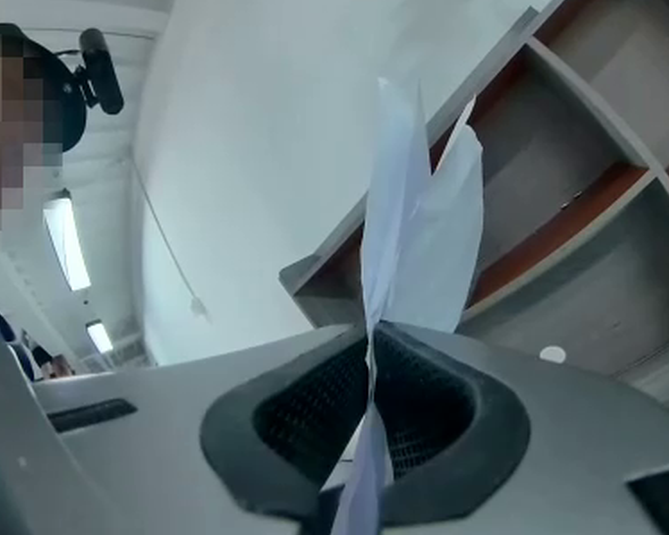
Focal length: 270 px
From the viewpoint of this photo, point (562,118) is 0.272 m away.
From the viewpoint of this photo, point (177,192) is 1.179 m away.
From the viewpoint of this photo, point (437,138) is 0.298 m away.
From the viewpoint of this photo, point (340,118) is 0.513 m away.
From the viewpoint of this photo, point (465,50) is 0.313 m away.
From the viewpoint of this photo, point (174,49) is 0.870 m away.
